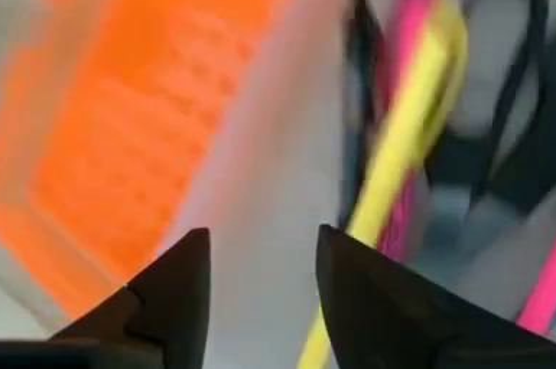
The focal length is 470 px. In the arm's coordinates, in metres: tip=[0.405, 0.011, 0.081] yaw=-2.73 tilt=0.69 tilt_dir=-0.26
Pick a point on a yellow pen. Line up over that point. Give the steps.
Yellow pen: pixel (389, 178)
Spot straight below the gripper: (362, 222)
Offset right in the image: about 0.017 m
Offset up in the image: about 0.016 m
Image right, in the arm's axes = (cos(yaw), sin(yaw)) = (cos(-2.73), sin(-2.73)) = (-0.916, -0.400)
Image up, in the arm's axes = (-sin(yaw), cos(yaw)) = (0.400, -0.916)
Move = offset right * image right + offset up * image up = 0.017 * (-0.916, -0.400) + 0.016 * (0.400, -0.916) = (-0.009, -0.021) m
Target = tip + move = (0.405, 0.011) + (-0.009, -0.021) = (0.396, -0.010) m
Distance to move = sqrt((-0.009)^2 + (-0.021)^2) = 0.023 m
Lined up already (within 0.02 m)? 0.023 >= 0.02, so no
